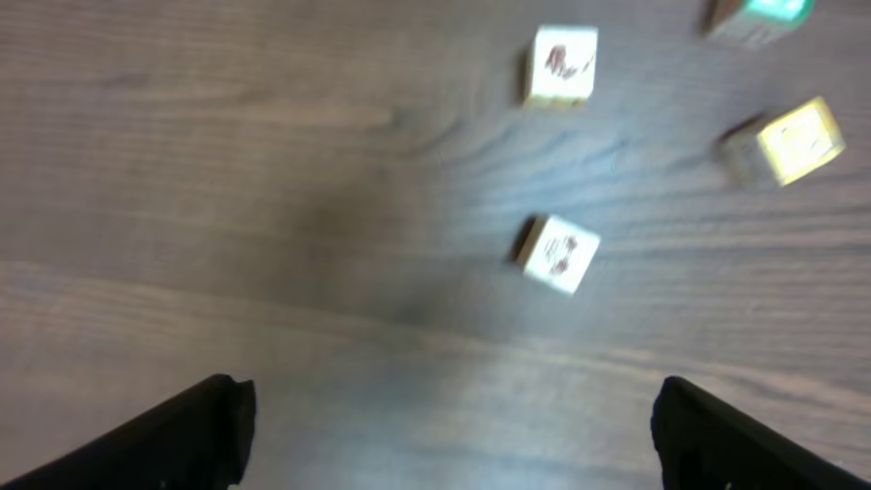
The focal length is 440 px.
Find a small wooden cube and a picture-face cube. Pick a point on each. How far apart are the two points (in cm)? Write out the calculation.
Small wooden cube: at (561, 245), depth ≈ 22.3 cm
Picture-face cube: at (791, 143), depth ≈ 21.3 cm
Offset in the image plane ≈ 12.1 cm
Depth offset = 22.3 − 21.3 = 1.0 cm
Distance = √(offset in the image plane² + depth offset²) = √(12.1² + 1.0²) = 12.1 cm
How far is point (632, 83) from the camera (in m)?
0.244
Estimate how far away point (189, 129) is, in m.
0.256
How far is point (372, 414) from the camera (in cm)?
26.6
